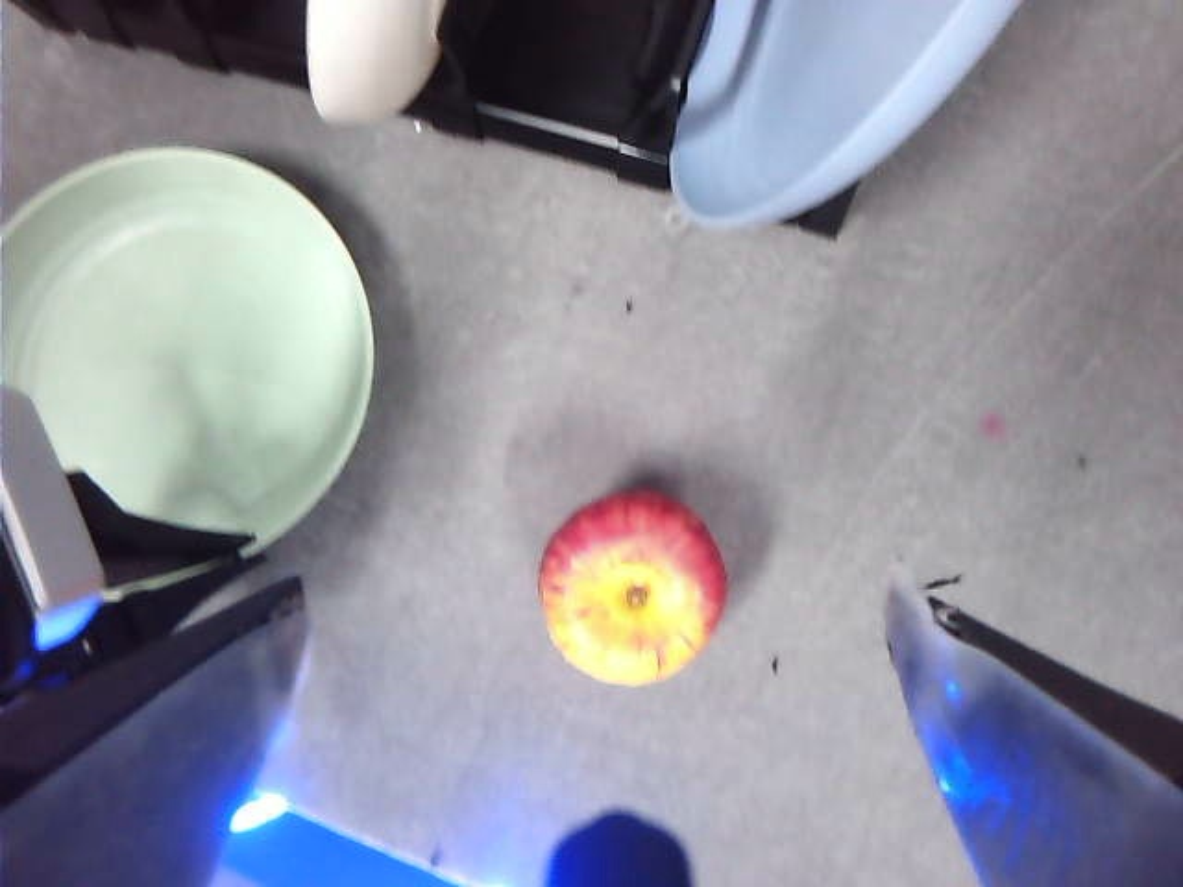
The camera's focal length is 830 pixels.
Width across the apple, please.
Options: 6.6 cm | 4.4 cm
6.6 cm

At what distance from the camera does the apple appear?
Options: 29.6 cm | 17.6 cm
29.6 cm

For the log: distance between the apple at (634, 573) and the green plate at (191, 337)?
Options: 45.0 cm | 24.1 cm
24.1 cm

